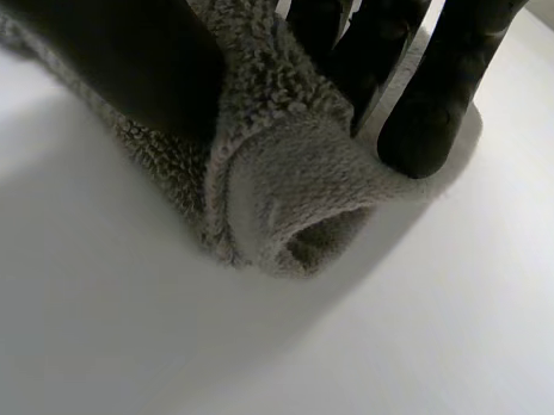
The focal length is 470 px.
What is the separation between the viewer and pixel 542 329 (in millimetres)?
165

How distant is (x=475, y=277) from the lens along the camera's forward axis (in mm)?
162

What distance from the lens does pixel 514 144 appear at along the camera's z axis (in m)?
0.244

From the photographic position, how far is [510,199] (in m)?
0.200

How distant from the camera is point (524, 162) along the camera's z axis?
0.234 metres

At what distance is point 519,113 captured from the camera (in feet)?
0.933

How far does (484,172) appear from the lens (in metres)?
0.204

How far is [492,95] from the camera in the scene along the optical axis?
28.3 centimetres
